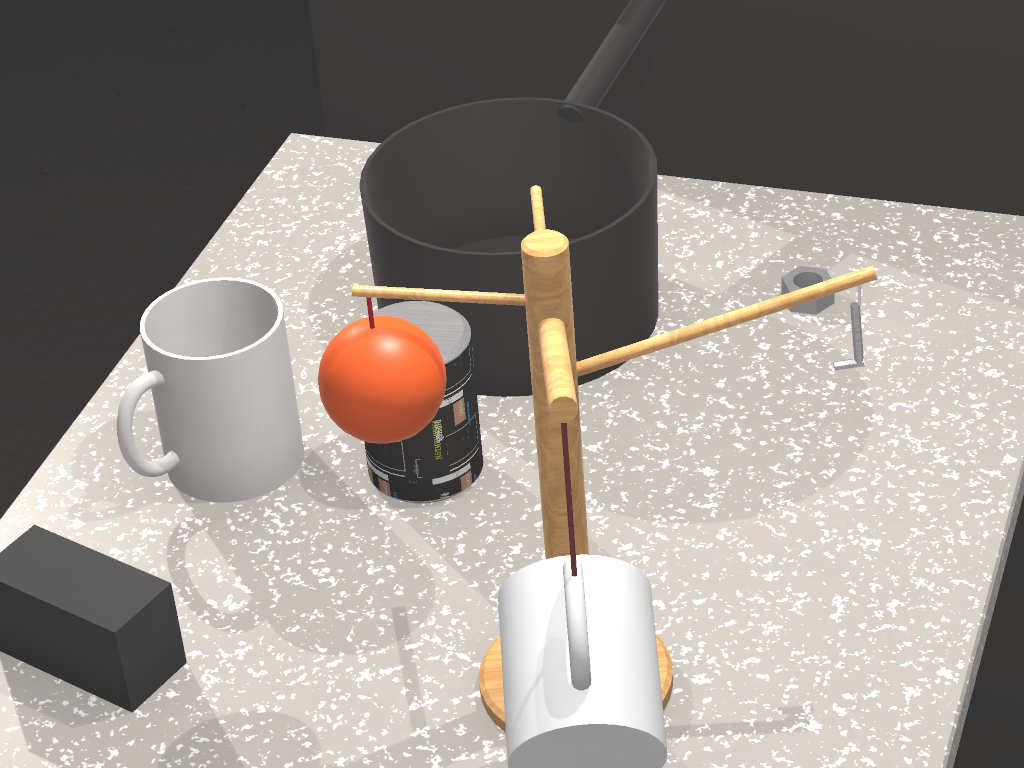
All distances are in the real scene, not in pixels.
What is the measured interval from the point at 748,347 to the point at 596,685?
0.488 metres

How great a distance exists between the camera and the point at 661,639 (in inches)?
57.39

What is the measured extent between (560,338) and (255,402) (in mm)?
364

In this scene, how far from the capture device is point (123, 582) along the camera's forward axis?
1436mm

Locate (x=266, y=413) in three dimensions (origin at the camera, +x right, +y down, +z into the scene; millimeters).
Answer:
(-154, 18, 1562)

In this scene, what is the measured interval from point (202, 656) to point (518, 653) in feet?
0.896

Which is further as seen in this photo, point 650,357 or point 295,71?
point 295,71

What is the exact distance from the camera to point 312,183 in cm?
189.5

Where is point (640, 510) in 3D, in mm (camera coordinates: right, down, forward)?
(80, 79, 1554)

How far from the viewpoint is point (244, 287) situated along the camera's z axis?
159.2 cm

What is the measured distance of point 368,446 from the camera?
1.568 metres

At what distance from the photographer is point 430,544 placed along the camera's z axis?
5.058 ft

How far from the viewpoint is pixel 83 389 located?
3256mm

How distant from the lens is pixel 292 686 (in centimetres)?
144.7

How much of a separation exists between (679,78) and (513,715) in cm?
78.1

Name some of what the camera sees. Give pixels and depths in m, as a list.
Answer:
- mug (581, 666): 1.229 m
- ball (382, 379): 1.262 m

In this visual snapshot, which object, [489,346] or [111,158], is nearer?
[489,346]

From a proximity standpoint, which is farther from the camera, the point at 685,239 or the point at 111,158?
the point at 111,158
